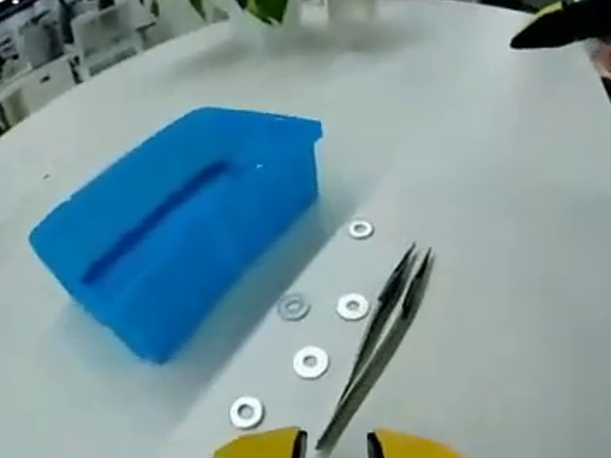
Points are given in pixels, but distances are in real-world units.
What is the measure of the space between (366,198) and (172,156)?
0.148 metres

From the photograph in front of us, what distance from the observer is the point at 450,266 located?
188 millimetres

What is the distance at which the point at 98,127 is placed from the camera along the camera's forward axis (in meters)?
0.454

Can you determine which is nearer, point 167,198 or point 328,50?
point 167,198

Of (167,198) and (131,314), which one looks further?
(167,198)

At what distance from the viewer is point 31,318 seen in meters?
0.199

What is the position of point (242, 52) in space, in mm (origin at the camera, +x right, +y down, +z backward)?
(-125, -338, -629)

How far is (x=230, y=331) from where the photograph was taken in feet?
0.576

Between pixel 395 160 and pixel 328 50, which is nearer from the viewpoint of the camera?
pixel 395 160

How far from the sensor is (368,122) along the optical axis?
329mm

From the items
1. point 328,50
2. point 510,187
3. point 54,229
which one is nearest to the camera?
point 54,229

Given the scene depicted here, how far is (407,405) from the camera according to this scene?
0.442 ft

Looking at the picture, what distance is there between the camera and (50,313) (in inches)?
7.89

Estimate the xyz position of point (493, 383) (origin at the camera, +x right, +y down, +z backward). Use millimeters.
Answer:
(82, 68, -134)

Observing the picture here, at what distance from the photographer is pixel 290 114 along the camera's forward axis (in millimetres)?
364

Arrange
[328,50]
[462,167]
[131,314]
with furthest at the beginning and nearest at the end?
[328,50]
[462,167]
[131,314]

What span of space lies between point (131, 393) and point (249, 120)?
0.628ft

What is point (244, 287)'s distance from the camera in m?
0.197

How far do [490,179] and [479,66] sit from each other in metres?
0.324

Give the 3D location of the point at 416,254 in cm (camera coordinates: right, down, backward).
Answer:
(6.3, 1.4, -19.8)

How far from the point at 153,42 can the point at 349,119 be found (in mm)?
2731

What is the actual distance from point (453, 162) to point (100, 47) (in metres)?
2.703

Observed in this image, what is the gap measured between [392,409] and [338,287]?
0.236ft
